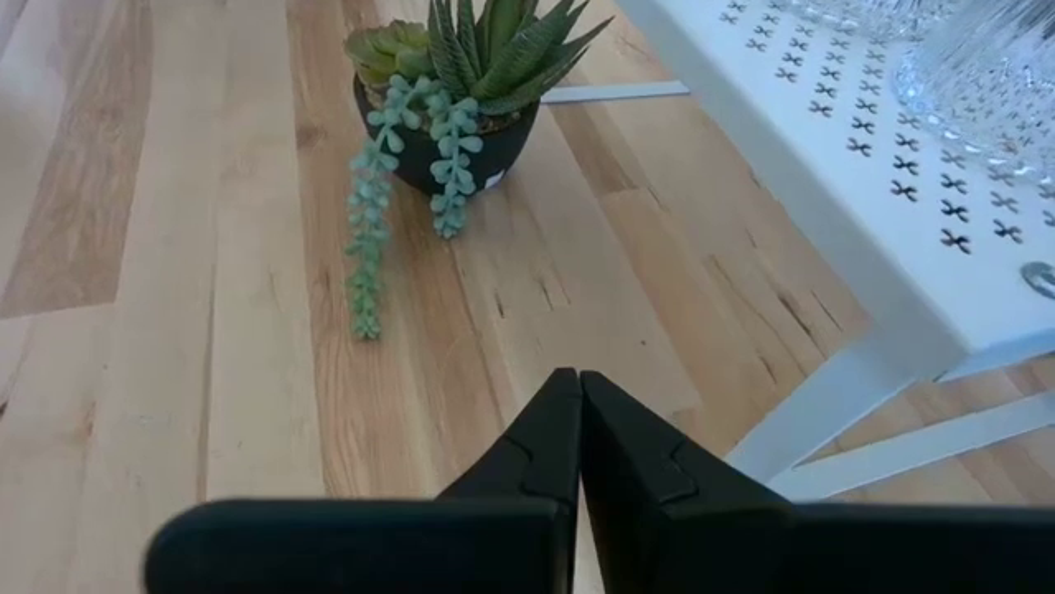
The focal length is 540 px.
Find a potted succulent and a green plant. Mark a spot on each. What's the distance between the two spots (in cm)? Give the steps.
Potted succulent: pixel (455, 75), depth ≈ 25.9 cm
Green plant: pixel (503, 56), depth ≈ 25.1 cm
Offset across the image ≈ 2.4 cm
Depth offset = 25.9 − 25.1 = 0.8 cm
Total distance = √(offset across the image² + depth offset²) = √(2.4² + 0.8²) = 2.5 cm
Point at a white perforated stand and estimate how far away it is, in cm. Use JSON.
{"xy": [928, 228], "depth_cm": 11.6}
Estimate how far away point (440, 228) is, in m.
0.294
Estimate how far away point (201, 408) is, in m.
0.229
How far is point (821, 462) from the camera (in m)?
0.250
